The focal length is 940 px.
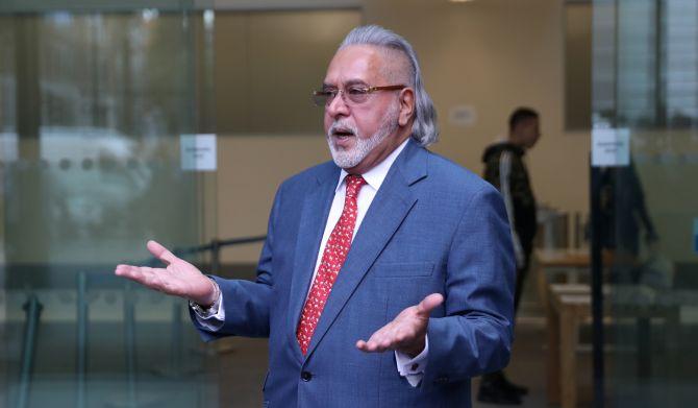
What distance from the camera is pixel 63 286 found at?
4.39m

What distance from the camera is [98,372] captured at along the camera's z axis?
438cm

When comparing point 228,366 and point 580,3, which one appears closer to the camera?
point 228,366

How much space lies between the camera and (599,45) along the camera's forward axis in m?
4.21

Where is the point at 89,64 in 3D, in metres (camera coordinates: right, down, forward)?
(-1.19, -0.64, 4.29)

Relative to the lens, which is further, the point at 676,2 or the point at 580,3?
the point at 580,3

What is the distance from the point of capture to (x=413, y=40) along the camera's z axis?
29.3ft

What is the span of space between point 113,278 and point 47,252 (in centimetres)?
34

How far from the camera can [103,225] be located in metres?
4.35

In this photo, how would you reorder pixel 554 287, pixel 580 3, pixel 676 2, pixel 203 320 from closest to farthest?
pixel 203 320 < pixel 676 2 < pixel 554 287 < pixel 580 3

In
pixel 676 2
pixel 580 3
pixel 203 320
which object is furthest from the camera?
pixel 580 3

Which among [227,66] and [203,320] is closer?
[203,320]

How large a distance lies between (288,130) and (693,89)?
5.35 m

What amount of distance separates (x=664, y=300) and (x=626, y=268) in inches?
8.3

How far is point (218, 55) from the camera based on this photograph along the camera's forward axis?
8.91 meters

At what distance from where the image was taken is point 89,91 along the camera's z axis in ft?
14.1

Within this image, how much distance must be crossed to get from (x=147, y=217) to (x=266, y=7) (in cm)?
495

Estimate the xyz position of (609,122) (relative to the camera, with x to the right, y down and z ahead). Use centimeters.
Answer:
(116, -36, 416)

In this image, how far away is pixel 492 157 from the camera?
5812 mm

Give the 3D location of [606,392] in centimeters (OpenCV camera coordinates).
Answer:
(119, 87, 434)

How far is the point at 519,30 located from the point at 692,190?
16.4ft

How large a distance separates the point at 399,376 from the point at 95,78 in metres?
2.84

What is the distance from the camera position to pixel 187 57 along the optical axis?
4.29 meters
